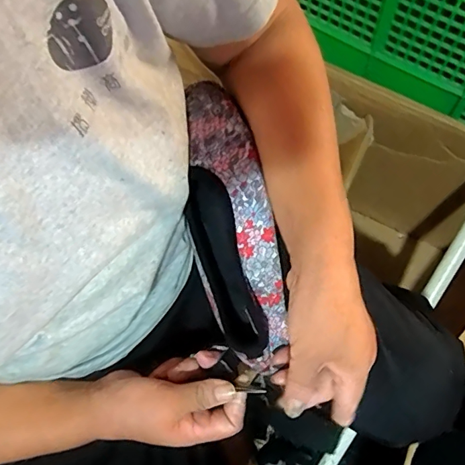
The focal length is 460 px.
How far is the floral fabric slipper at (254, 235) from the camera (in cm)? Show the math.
Edge pixels: (203, 81), (268, 368)
True size across the line of sight ≈ 25.4 cm
Size in pixels = √((268 - 203)² + (368 - 81)²) = 294 px
Depth = focal length · true size / size in pixels = 460 · 25.4 / 294 = 39.7 cm
